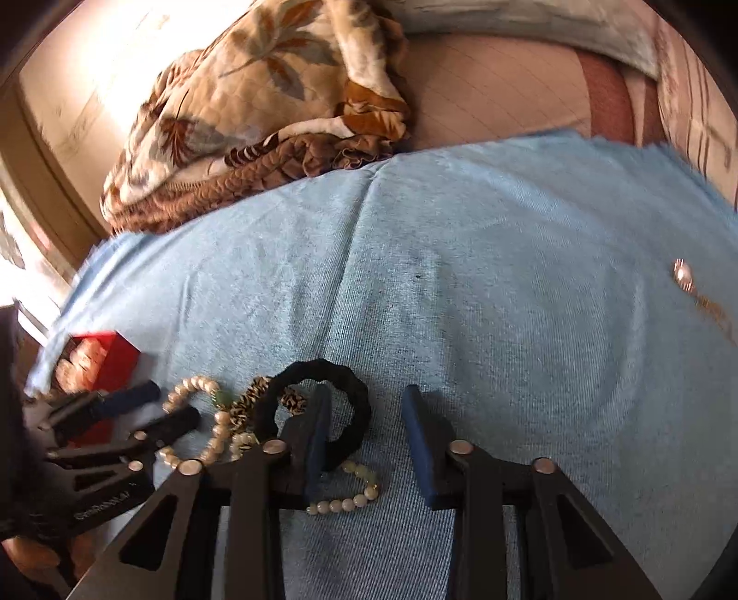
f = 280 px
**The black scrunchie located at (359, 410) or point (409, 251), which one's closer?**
The black scrunchie located at (359, 410).

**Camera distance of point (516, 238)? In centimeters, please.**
15.6 centimeters.

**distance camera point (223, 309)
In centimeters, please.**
20.6 centimeters.

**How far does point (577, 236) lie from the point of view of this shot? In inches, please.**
5.5 inches.

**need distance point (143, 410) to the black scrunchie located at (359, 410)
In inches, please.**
7.4 inches.

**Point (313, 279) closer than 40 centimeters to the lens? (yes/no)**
Yes.

